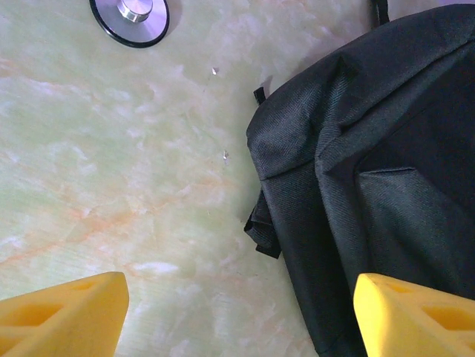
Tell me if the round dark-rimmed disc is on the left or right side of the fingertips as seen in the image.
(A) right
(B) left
B
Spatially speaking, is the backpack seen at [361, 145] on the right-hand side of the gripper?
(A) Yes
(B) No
A
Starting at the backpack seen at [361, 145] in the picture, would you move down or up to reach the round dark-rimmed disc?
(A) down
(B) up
B
